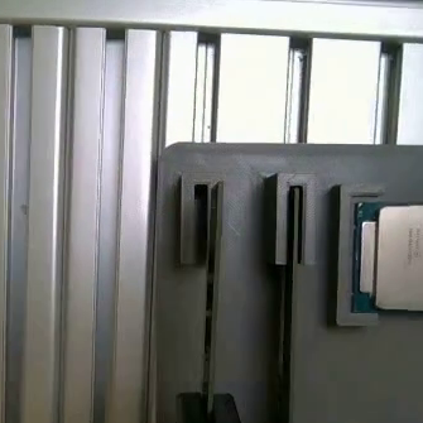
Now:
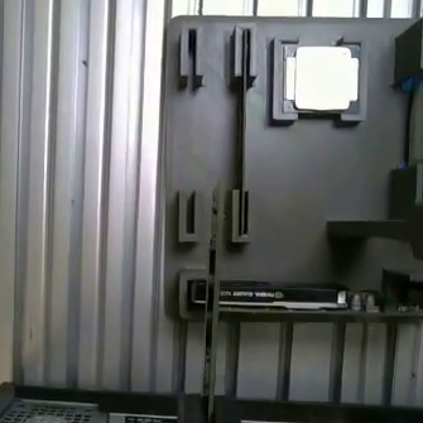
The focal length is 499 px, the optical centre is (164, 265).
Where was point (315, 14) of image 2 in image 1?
[403, 137]
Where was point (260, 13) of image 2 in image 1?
[313, 135]
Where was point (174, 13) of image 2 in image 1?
[170, 136]
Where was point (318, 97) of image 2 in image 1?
[414, 291]
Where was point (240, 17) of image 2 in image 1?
[280, 145]
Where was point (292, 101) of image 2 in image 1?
[369, 296]
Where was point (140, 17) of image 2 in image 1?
[115, 139]
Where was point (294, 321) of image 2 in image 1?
out of view
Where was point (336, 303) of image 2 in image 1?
out of view
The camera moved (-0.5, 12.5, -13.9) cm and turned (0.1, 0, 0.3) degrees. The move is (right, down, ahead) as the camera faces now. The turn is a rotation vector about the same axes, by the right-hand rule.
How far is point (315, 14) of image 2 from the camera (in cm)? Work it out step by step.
Same point in image 1: (403, 137)
Lens distortion: small
Without the rotation = (403, 137) rotated by (-0.1, 0, -0.3) degrees = (402, 137)
Disparity in y = 137 - 14 = 123 px
Pixels from centre = 137 - 265 = -128 px
Depth = (focal length * move down - pixels from centre * move ahead) / disparity = (499 * 12.5 - (-128) * (-13.9)) / 123 = (6237.5 - 1779.2) / 123 = 4458.3 / 123 = 36.2 cm
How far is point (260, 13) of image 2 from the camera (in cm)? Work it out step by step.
Same point in image 1: (313, 135)
Lens distortion: small
Without the rotation = (313, 135) rotated by (-0.1, 0, -0.3) degrees = (312, 135)
Disparity in y = 135 - 13 = 122 px
Pixels from centre = 135 - 265 = -130 px
Depth = (focal length * move down - pixels from centre * move ahead) / disparity = (499 * 12.5 - (-130) * (-13.9)) / 122 = (6237.5 - 1807) / 122 = 4430.5 / 122 = 36.3 cm
